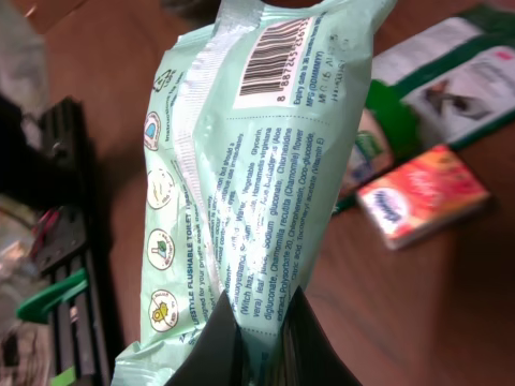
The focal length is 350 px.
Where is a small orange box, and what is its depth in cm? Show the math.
Position in the image: (428, 192)
Edge pixels: (376, 221), (468, 170)
Apparent size = √((468 − 376)² + (221 − 170)²) = 105 px
Actual size ≈ 7.5 cm
Distance = focal length × actual size / apparent size = 350 × 7.5 / 105 = 25.0 cm
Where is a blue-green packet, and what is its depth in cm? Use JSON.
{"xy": [262, 84], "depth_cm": 10.1}
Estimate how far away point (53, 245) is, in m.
0.38
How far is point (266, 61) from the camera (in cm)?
10.5
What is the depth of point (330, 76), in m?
0.09
